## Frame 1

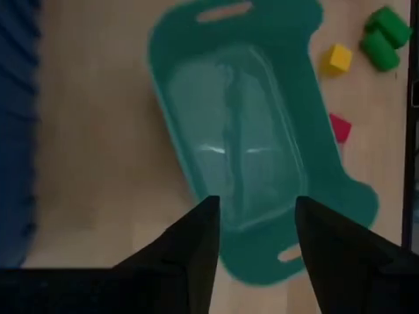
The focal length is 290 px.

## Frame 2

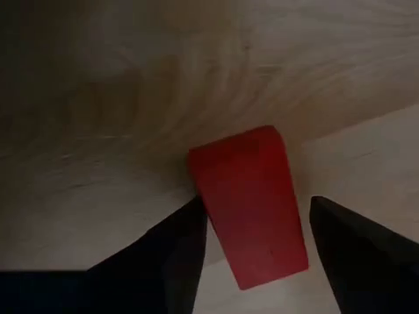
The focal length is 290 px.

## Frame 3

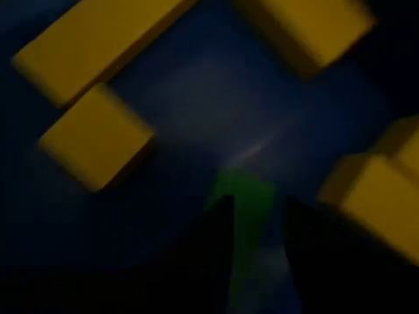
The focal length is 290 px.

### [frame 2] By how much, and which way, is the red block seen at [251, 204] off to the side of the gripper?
4 mm to the left.

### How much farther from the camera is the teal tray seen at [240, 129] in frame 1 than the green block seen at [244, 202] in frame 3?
234 mm.

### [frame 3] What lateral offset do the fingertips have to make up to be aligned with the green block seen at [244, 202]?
4 mm to the left.

